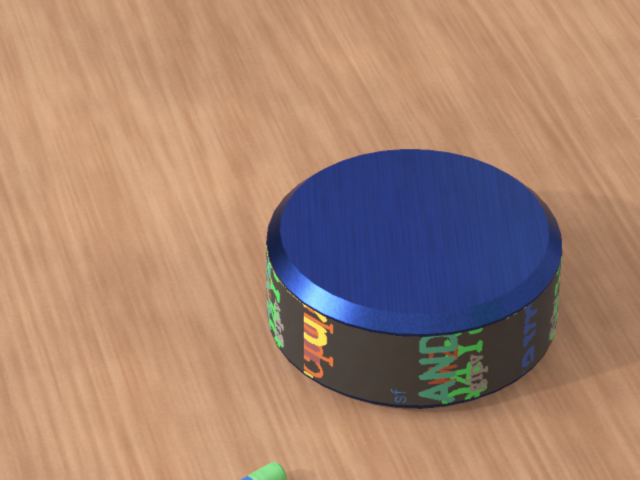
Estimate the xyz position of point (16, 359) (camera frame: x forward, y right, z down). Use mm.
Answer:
(708, -88, 35)

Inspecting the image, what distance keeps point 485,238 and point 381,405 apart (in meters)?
0.056

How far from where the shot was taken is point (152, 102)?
0.811m

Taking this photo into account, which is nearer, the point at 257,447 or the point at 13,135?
the point at 257,447

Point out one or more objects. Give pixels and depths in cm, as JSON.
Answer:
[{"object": "can", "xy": [413, 278], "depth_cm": 68.2}]

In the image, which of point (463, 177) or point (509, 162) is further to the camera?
point (509, 162)

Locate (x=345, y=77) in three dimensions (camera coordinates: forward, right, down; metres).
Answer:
(0.822, 0.009, -0.055)

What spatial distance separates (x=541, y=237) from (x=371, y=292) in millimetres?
55

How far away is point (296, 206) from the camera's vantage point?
0.708 m

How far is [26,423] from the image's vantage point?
68.6cm

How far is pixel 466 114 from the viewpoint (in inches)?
31.70

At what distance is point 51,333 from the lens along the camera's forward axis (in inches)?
28.24

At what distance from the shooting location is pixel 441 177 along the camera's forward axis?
0.719 meters

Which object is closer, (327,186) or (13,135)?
(327,186)

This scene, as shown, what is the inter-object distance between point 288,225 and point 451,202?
0.159ft

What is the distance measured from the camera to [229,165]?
30.82 inches

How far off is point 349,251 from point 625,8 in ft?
0.688

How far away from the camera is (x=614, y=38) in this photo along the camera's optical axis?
84.1 cm
